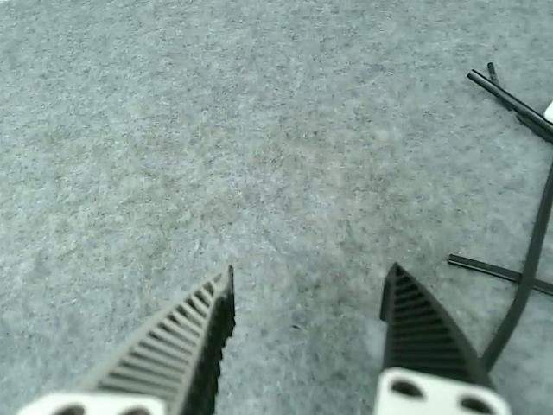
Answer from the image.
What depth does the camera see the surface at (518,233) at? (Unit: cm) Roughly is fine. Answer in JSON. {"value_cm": 20}
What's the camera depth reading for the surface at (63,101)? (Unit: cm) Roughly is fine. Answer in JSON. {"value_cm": 29}
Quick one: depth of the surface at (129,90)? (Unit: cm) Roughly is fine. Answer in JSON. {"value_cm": 29}
